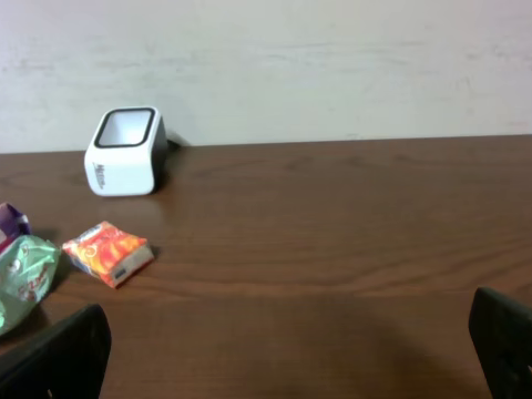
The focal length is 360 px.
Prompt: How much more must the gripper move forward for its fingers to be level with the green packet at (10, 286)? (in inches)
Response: 6.8

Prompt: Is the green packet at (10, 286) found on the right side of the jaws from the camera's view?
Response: nope

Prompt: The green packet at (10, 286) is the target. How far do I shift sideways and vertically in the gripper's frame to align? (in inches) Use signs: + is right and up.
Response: (-9.1, -4.9)

